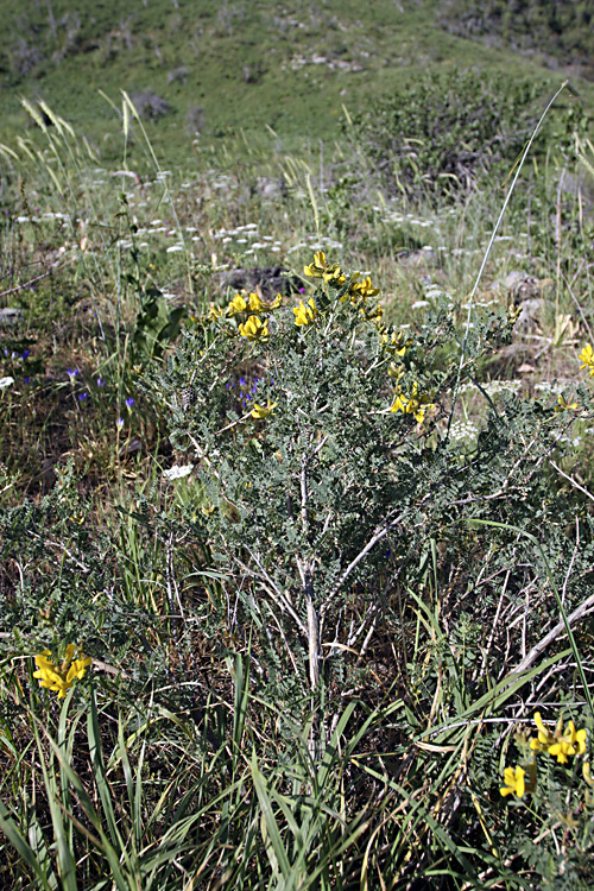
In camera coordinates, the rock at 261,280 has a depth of 127.9 in.
